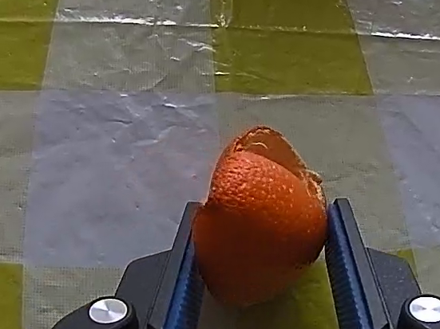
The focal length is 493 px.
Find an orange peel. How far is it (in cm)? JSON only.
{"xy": [261, 230], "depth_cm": 10.1}
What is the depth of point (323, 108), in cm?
16.5
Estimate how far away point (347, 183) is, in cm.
15.1
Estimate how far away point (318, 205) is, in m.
0.115
